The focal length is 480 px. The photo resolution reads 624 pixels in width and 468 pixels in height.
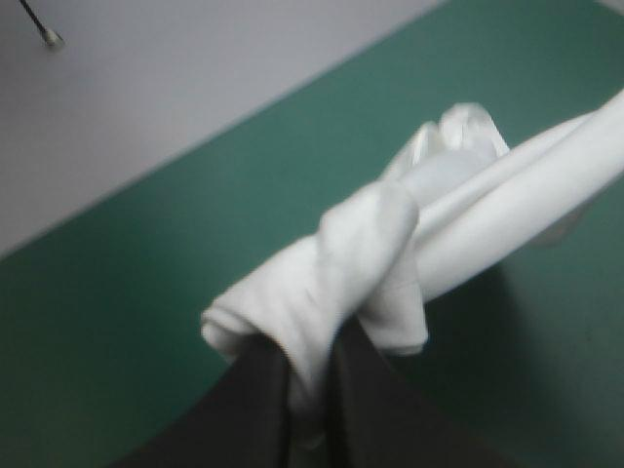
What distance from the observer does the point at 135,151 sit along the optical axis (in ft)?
2.696

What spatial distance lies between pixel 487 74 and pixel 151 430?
67.4 cm

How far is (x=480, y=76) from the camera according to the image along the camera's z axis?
2.482 feet

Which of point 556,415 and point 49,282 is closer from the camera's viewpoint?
point 556,415

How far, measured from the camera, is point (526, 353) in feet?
1.653

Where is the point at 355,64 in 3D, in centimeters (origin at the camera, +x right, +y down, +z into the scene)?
(8.1, -24.8, 82.3)

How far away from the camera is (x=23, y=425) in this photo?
1.790 ft

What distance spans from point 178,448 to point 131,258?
0.639 metres

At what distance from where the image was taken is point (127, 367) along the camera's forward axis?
0.567 meters

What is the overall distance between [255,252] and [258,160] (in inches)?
6.36

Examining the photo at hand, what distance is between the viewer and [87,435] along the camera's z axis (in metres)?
0.528

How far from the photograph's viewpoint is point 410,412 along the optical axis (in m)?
0.072

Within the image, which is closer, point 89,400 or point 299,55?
point 89,400

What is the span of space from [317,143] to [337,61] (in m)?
0.194

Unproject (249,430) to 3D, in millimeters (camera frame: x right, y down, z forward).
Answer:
(-8, 30, 67)

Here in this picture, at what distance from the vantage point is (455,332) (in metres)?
0.527

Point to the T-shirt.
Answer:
[361,264]

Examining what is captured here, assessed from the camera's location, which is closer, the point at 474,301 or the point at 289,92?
the point at 474,301
